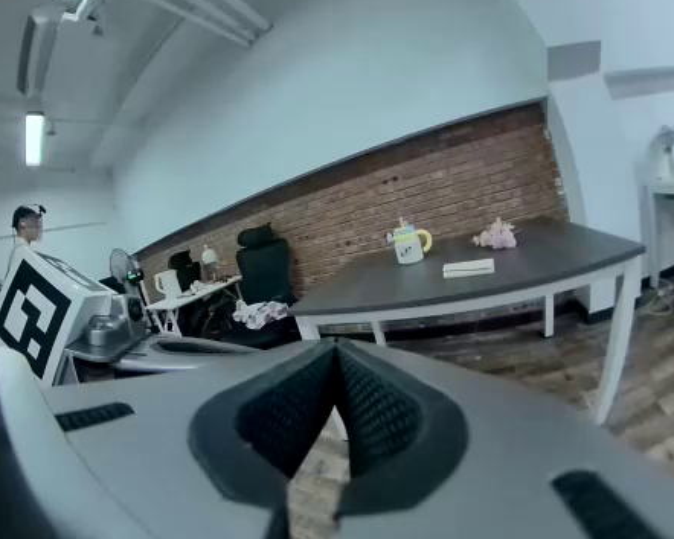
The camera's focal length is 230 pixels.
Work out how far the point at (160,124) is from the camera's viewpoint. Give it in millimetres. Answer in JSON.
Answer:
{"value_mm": 2002}
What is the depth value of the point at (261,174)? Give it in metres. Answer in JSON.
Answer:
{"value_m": 1.66}
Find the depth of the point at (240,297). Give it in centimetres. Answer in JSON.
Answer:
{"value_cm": 218}
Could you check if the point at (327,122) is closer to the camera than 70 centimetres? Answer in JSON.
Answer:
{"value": false}
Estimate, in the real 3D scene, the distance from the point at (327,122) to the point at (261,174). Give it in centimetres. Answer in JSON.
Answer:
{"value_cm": 67}
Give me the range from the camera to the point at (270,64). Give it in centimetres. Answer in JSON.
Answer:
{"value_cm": 133}
